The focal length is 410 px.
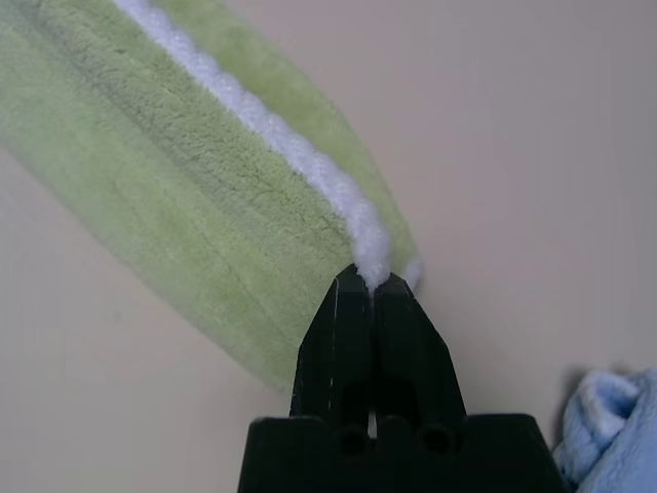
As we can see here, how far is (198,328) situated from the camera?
0.17 m

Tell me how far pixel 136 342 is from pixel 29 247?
6.3 cm

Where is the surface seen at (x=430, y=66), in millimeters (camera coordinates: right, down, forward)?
(62, -113, 243)

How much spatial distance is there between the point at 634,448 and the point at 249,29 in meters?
0.25

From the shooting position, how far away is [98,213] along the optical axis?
164 millimetres

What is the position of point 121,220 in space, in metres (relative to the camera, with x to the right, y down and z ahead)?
(-0.083, -0.013, 0.161)

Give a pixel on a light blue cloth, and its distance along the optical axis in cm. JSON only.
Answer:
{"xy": [615, 432], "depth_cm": 16.2}

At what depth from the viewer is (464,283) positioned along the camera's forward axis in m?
0.21

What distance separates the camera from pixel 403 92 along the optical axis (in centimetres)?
23.4

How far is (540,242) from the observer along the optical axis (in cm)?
22.6

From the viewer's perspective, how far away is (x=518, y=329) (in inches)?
8.24

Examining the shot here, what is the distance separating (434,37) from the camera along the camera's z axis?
250 mm

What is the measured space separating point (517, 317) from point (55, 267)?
221mm

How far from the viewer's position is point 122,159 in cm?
16.0

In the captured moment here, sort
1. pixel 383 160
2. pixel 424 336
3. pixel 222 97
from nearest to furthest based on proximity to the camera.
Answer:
pixel 424 336
pixel 222 97
pixel 383 160

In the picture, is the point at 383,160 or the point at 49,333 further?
the point at 383,160

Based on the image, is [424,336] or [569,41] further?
[569,41]

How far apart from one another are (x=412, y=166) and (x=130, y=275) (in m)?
0.15
